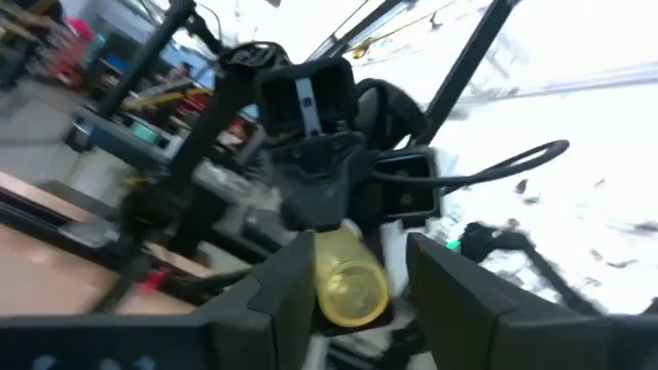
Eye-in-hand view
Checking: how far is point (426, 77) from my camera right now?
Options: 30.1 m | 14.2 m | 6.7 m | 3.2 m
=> 3.2 m
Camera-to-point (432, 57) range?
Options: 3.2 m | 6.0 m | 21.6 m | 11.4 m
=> 3.2 m
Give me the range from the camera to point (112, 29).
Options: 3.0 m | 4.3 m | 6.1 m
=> 4.3 m
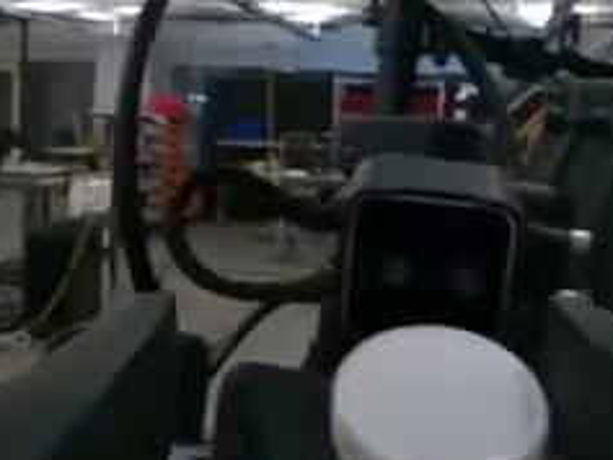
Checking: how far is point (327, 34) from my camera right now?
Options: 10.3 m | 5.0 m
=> 5.0 m
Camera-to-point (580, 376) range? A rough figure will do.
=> 0.1 m
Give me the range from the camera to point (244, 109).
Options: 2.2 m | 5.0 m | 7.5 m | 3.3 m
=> 5.0 m
